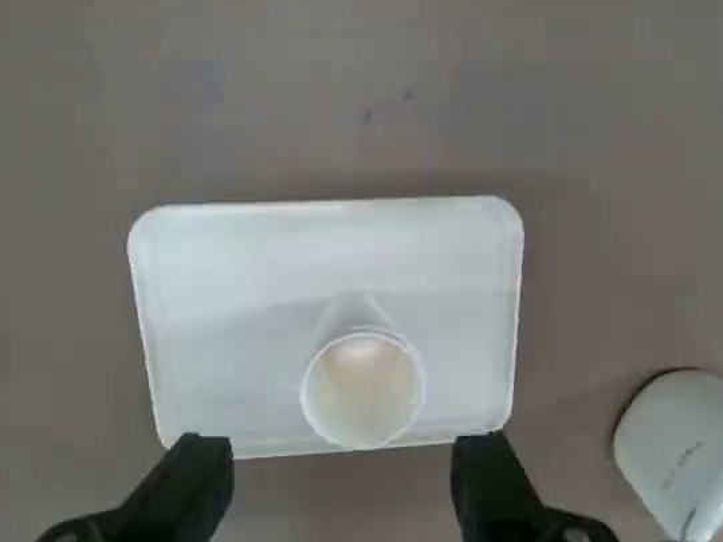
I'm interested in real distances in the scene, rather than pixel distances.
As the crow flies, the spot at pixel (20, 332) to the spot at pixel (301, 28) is 318 mm.
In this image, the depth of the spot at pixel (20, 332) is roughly 414 mm.
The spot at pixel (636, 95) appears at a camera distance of 397 mm.
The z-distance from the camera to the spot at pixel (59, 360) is 421 mm.
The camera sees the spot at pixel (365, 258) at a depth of 412 mm.
